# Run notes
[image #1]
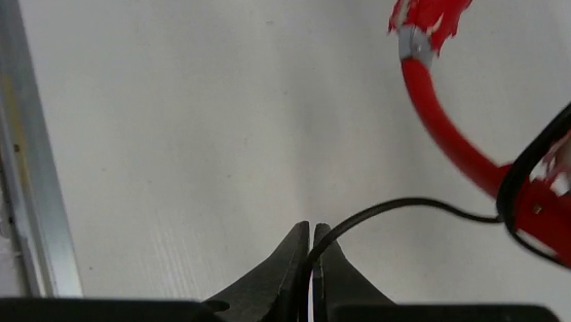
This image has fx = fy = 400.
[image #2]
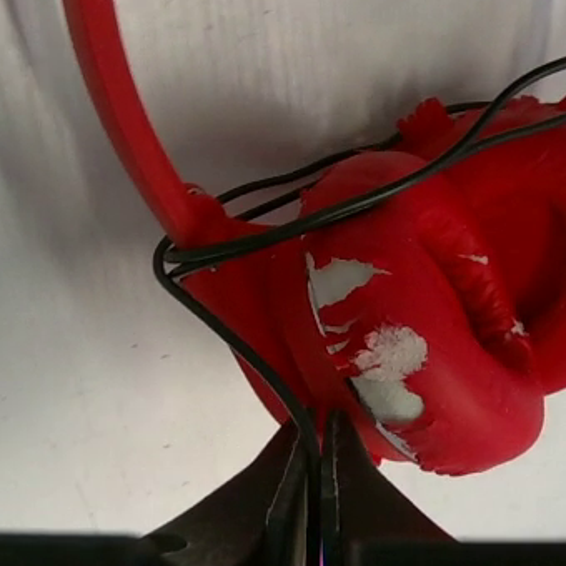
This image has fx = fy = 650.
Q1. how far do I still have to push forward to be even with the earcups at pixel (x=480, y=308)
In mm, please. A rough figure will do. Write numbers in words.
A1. Twenty-six millimetres.

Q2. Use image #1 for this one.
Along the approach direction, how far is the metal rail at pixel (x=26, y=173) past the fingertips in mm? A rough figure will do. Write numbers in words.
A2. One hundred thirty-two millimetres.

